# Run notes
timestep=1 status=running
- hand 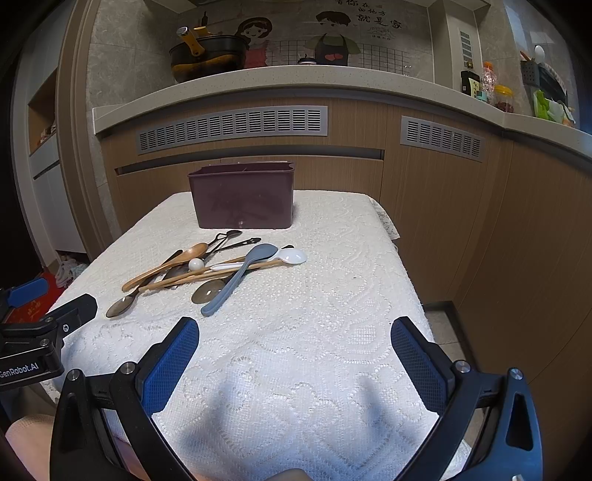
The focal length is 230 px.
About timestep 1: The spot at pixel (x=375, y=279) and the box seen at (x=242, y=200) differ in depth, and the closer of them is the spot at pixel (x=375, y=279).
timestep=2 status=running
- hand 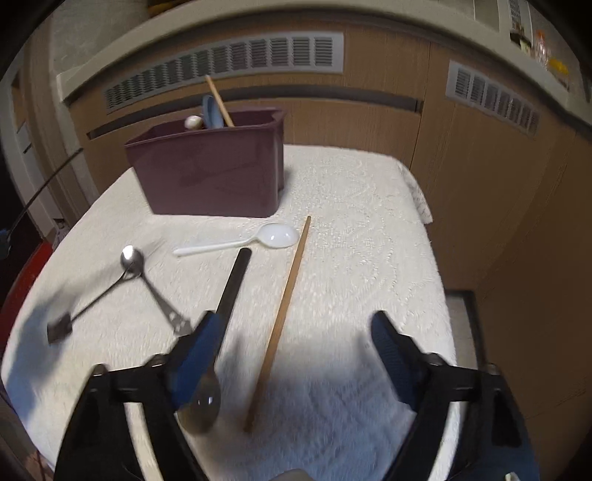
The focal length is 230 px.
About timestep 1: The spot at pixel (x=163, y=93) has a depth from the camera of 439 millimetres.
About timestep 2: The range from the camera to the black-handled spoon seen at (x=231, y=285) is 184 millimetres.
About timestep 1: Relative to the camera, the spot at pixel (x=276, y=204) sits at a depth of 374 millimetres.
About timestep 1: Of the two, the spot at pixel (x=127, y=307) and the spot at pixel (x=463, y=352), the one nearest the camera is the spot at pixel (x=127, y=307).
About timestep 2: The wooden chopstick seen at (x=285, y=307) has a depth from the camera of 173 millimetres.
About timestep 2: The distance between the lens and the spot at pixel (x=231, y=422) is 111 millimetres.
